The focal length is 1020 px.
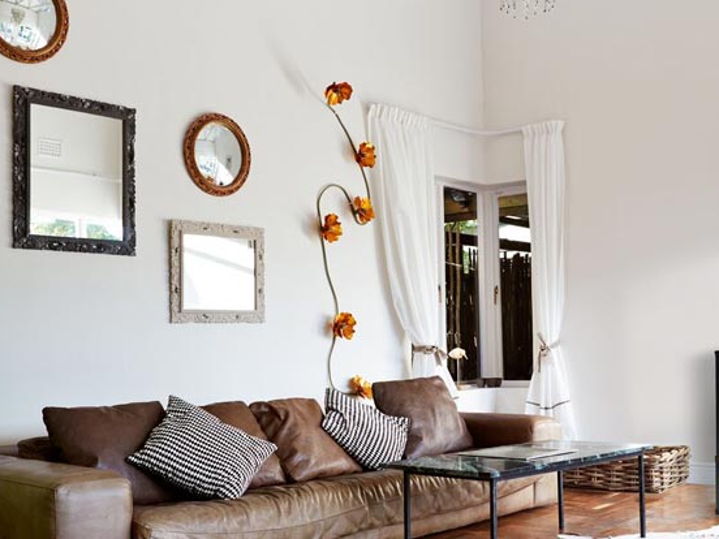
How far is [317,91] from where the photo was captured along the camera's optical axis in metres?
6.33

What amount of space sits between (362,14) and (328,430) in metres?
2.88

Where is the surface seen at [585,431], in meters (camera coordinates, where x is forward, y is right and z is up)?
(6.95, 1.57, -1.13)

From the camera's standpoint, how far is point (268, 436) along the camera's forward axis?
505 centimetres

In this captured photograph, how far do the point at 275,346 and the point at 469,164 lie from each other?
7.71 feet

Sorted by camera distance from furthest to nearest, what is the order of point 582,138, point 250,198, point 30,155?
point 582,138
point 250,198
point 30,155

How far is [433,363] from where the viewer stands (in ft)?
22.1

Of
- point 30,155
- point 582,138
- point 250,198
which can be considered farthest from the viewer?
point 582,138

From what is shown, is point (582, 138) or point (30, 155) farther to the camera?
point (582, 138)

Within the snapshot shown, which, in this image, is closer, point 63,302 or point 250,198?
point 63,302

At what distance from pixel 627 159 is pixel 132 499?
4120 mm

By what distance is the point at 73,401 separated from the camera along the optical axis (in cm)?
499

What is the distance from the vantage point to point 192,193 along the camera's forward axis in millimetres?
5583

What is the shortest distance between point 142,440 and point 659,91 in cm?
413

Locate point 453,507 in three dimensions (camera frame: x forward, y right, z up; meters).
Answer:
(5.07, 0.48, -1.20)

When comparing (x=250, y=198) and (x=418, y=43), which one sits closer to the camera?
(x=250, y=198)

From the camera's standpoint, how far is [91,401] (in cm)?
506

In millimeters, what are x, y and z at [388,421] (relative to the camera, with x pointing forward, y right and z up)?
(5449, 160, -813)

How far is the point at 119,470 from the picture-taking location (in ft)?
14.2

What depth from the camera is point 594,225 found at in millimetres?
6975

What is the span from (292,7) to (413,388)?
7.87 ft

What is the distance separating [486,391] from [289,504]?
10.7 feet

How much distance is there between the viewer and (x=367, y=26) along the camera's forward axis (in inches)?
265
